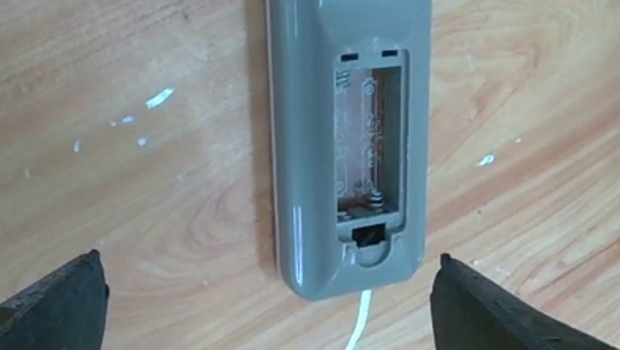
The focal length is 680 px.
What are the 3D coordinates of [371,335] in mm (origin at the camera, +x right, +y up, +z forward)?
(22, -59, 250)

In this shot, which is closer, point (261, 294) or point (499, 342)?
point (499, 342)

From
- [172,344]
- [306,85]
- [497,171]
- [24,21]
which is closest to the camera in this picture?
[24,21]

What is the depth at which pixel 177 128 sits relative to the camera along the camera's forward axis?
0.196m

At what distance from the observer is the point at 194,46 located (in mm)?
192

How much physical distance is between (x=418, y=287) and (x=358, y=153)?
7.2 centimetres

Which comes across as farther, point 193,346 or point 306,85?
point 193,346

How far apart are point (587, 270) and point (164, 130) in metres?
0.199

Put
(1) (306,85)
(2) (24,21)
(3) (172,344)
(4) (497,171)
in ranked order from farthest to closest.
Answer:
(4) (497,171) → (3) (172,344) → (1) (306,85) → (2) (24,21)

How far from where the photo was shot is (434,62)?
233mm

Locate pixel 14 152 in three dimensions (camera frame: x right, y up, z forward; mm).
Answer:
(-78, 6, 176)

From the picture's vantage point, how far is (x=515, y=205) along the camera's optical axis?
26.8 cm

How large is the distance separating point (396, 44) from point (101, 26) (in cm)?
8.2

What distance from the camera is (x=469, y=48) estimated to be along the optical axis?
0.238 m

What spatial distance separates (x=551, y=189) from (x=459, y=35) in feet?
0.264

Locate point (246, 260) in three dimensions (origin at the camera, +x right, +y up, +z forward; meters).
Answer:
(-0.020, -0.028, 0.217)

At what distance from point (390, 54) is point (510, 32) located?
7.0 cm

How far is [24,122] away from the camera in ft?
0.575

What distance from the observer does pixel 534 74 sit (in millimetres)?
255

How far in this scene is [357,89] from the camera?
19.8 centimetres

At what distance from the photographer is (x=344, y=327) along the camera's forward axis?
0.797ft

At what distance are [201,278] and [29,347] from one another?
11.4cm

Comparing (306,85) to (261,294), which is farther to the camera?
(261,294)
